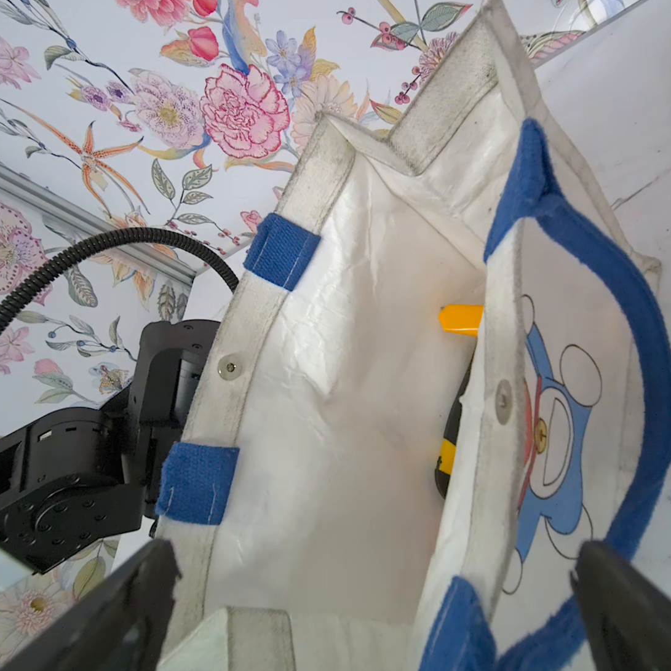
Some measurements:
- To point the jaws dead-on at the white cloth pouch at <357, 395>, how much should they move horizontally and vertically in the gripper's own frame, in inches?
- left: 0.6 inches / down: 3.6 inches
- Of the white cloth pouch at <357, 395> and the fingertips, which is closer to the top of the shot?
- the white cloth pouch at <357, 395>
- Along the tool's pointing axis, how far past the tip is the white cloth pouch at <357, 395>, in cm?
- about 19.7 centimetres
